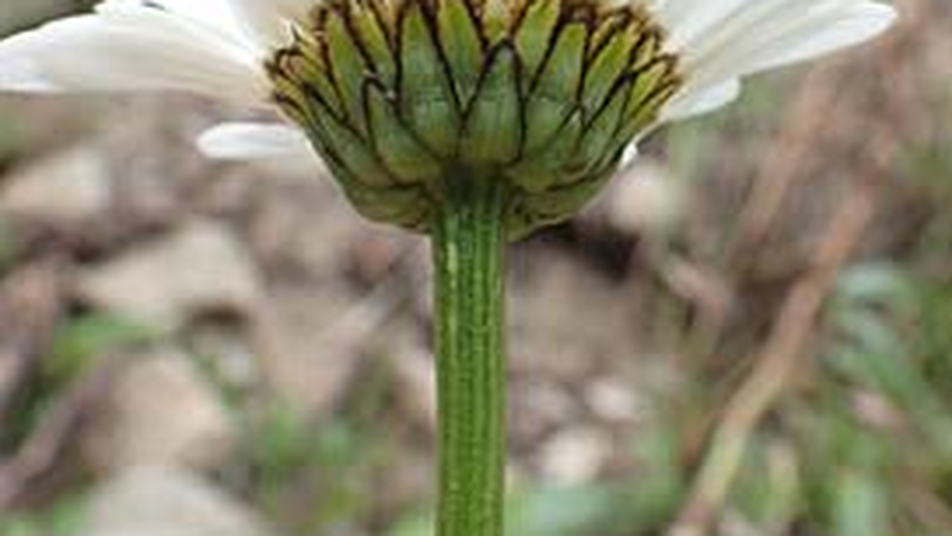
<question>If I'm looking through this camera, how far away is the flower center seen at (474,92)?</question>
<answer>About 5.3 inches from the camera.</answer>
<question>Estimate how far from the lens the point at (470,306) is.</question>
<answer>Depth: 5.1 inches.</answer>
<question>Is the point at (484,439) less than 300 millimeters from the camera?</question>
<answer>yes</answer>
